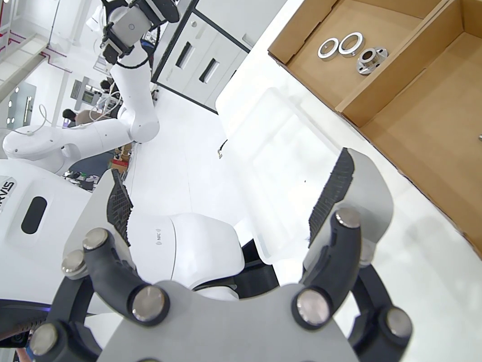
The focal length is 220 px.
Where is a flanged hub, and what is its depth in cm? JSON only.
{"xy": [371, 60], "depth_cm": 37.4}
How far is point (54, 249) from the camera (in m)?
0.338
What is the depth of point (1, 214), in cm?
30.6
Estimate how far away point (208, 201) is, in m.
2.116
